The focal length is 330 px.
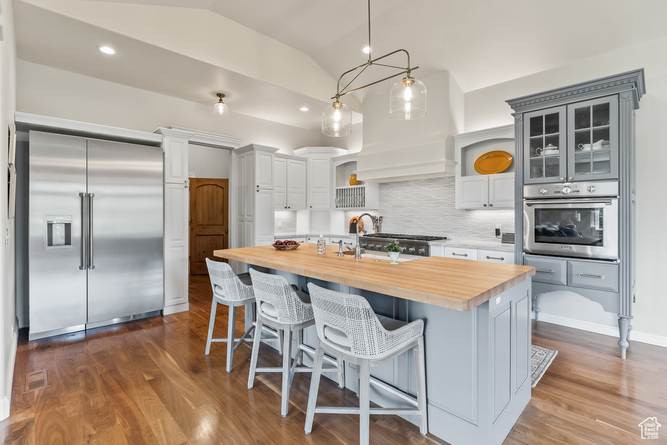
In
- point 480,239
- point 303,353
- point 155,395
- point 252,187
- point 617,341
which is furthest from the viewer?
point 252,187

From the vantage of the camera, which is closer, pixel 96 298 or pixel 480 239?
pixel 96 298

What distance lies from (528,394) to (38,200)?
14.9 ft

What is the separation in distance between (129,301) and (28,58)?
2.86 metres

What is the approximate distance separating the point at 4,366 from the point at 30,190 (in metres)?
1.83

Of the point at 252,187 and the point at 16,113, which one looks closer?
the point at 16,113

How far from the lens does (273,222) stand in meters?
5.39

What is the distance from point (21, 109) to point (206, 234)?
3.67 m

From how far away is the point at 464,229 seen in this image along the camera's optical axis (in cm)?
454

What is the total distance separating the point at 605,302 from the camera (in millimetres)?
2941

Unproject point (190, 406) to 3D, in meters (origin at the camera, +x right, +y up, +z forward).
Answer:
(-0.94, -1.22, 2.15)

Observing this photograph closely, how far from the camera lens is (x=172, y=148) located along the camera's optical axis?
4152 millimetres

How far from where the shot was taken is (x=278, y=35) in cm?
412

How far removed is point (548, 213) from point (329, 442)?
2.90 metres

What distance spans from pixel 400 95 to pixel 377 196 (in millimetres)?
3392

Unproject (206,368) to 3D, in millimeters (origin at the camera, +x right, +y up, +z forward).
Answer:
(-1046, -1201, 2682)

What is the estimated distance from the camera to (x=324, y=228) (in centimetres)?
629

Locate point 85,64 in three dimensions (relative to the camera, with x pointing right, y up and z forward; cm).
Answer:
(-277, 177, 364)

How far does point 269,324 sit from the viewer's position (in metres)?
2.26

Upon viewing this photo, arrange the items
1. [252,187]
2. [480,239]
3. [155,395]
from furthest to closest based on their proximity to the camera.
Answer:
[252,187] > [480,239] > [155,395]

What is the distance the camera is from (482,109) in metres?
4.38

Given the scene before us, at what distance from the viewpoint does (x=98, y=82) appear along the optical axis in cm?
404
